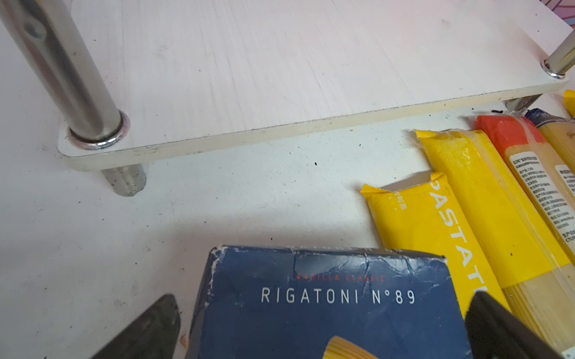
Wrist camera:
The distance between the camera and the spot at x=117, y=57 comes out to 0.219 meters.
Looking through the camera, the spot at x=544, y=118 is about 0.327 meters away.
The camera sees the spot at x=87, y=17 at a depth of 0.233 meters.
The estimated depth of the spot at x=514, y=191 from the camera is 0.264 meters.
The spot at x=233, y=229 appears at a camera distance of 0.240 meters.
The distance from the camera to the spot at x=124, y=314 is 0.208 meters.
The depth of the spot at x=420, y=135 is 0.299 meters.
